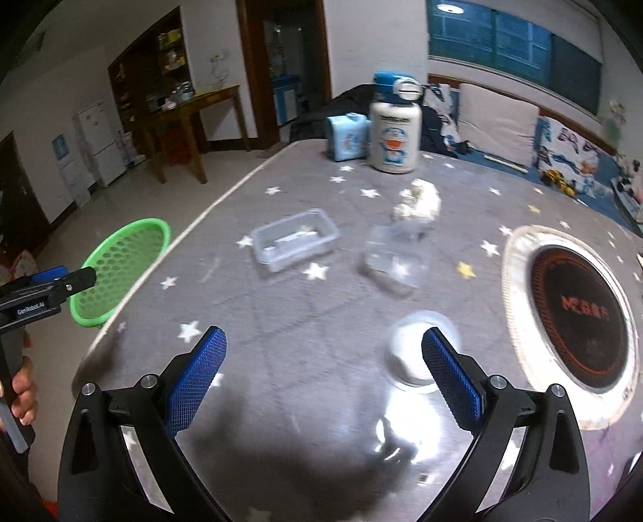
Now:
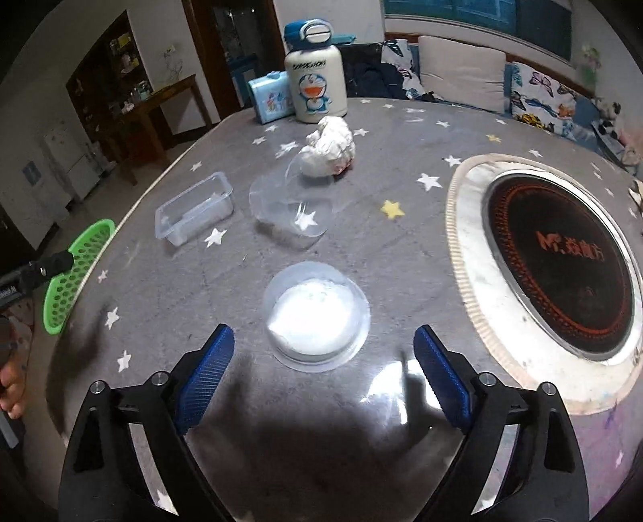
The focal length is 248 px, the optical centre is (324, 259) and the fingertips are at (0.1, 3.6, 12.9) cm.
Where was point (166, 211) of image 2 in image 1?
[262, 236]
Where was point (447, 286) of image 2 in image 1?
[504, 334]
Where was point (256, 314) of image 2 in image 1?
[371, 347]
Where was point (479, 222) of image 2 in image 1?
[523, 286]
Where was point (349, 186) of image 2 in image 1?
[431, 245]
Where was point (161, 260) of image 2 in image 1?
[254, 282]
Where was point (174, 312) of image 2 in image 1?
[280, 338]
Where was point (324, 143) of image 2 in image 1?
[422, 207]
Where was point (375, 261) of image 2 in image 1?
[459, 312]
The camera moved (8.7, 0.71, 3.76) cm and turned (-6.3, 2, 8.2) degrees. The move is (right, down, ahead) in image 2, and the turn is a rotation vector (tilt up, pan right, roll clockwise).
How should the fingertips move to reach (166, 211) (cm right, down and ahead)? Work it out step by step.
Same point in image 1: (262, 236)
Lens distortion: too large to triangulate
Depth by eye ≈ 23.0 cm
Right of the camera ≈ -17.3 cm
Down from the camera ≈ -5.3 cm
From the fingertips = (right, down, depth) − fingertips = (-17.3, -5.3, 23.0) − (0.1, 3.6, 12.9) = (-17.4, -8.9, 10.1) cm
If I closed now, would that point be between the fingertips? no
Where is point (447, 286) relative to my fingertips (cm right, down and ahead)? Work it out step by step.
Same point in image 1: (504, 334)
Lens distortion: too large to triangulate
Depth by eye ≈ 15.5 cm
Right of the camera ≈ 8.5 cm
Down from the camera ≈ 1.9 cm
From the fingertips = (right, down, depth) − fingertips = (8.5, 1.9, 15.5) − (0.1, 3.6, 12.9) = (8.4, -1.7, 2.6) cm
If I closed now, would that point be between the fingertips? no
